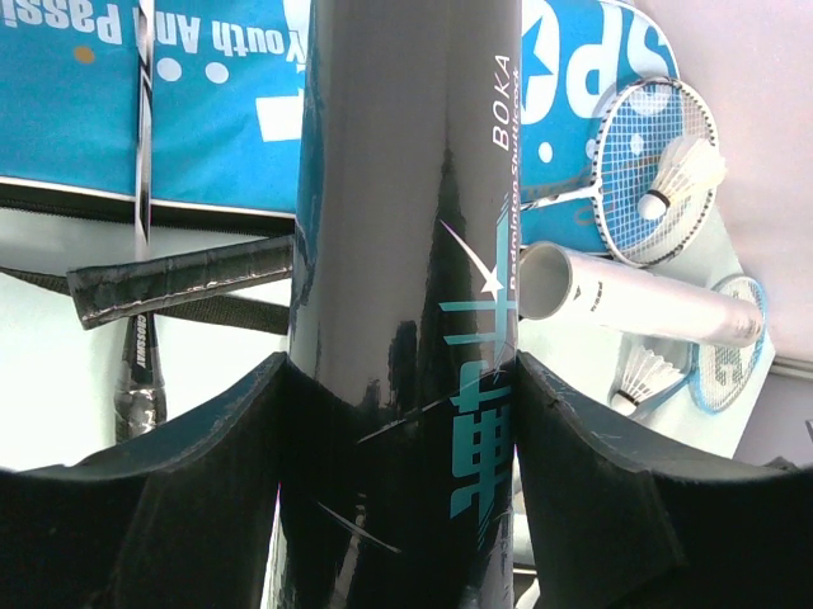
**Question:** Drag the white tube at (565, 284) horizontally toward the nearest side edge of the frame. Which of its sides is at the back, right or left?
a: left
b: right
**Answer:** a

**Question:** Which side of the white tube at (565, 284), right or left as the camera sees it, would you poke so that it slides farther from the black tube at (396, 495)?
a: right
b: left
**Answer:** b

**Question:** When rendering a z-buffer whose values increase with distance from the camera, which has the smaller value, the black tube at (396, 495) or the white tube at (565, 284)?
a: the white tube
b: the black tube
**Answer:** b

